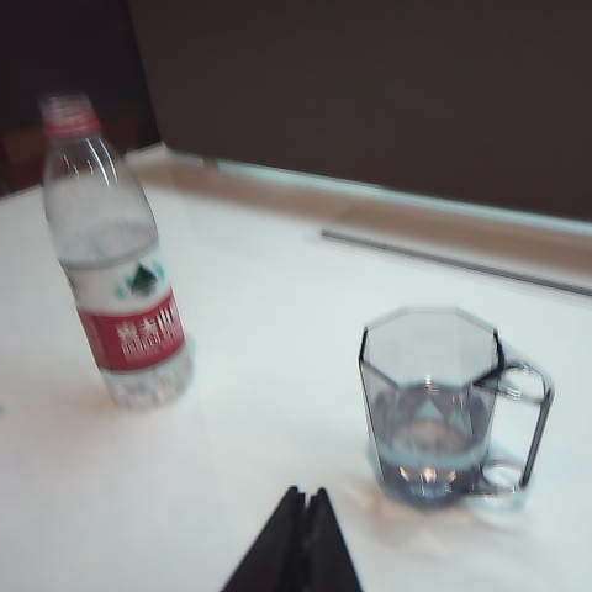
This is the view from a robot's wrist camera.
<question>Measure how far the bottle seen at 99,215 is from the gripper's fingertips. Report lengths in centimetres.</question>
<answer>~31 cm</answer>
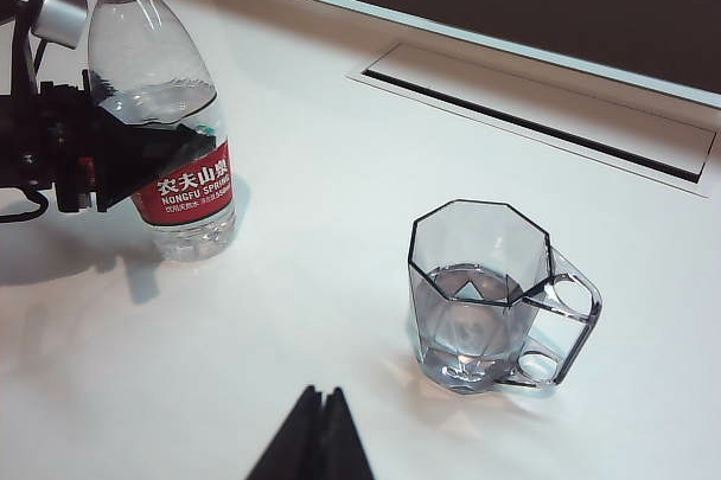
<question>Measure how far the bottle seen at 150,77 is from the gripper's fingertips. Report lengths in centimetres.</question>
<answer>~29 cm</answer>
